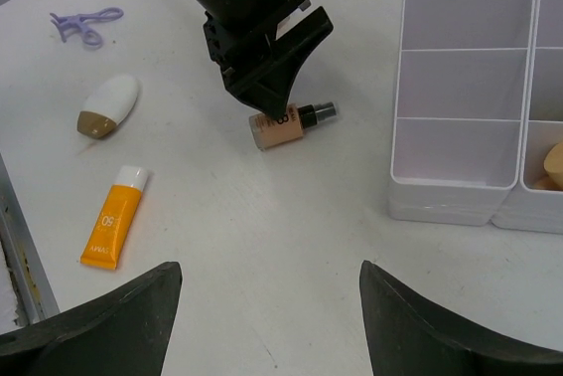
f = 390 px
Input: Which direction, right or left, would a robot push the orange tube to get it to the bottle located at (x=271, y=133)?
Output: Right
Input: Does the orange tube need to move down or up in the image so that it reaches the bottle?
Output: Up
